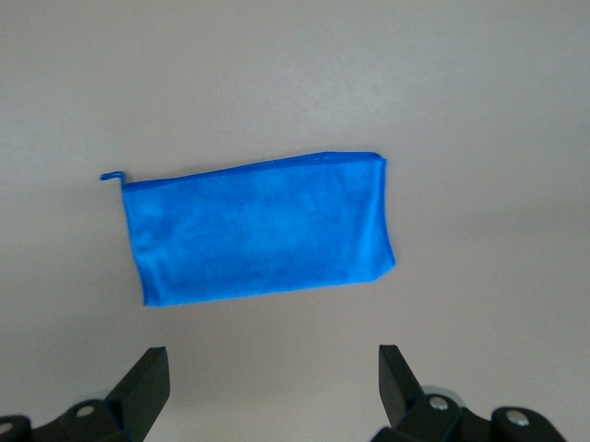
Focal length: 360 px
Can you tell how far the spot at pixel 406,418 is from the camera?
A. 216 mm
B. 100 mm
B
how far is it the spot at pixel 565,236 to the spot at pixel 221,427
A. 844 mm
B. 2702 mm
C. 1510 mm
D. 472 mm
D
In this picture, how far from the camera is the spot at pixel 221,427?
A. 449 mm
B. 752 mm
A
How far is the spot at pixel 534,188 from the spot at pixel 406,418?
A. 686 mm
B. 379 mm
B
Tell me how far it is between the spot at pixel 136,251 and the spot at pixel 185,67.
A. 202 mm
B. 481 mm
C. 311 mm
A
